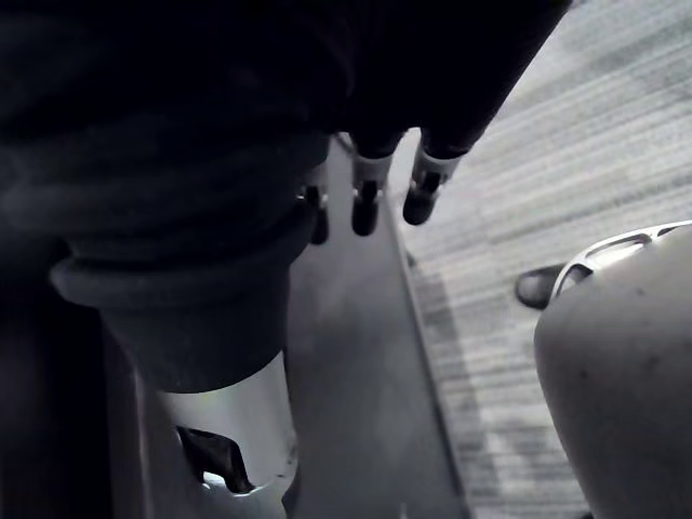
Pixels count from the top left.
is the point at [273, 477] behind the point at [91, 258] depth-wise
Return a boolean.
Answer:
true
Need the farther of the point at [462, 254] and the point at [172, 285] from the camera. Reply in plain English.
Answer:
Of the point at [462, 254] and the point at [172, 285], the more remote from the camera is the point at [462, 254].
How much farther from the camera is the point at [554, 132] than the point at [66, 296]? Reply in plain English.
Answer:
Subtracting the depth of the point at [66, 296] from that of the point at [554, 132] gives 0.476 meters.
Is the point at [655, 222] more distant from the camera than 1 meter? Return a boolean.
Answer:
false
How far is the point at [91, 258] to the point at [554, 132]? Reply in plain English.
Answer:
The 3D distance between the point at [91, 258] and the point at [554, 132] comes to 0.671 meters.
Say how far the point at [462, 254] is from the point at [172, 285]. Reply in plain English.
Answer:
The actual distance between the point at [462, 254] and the point at [172, 285] is close to 0.593 meters.
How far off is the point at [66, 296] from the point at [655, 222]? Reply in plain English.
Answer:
The actual distance between the point at [655, 222] and the point at [66, 296] is close to 0.654 meters.
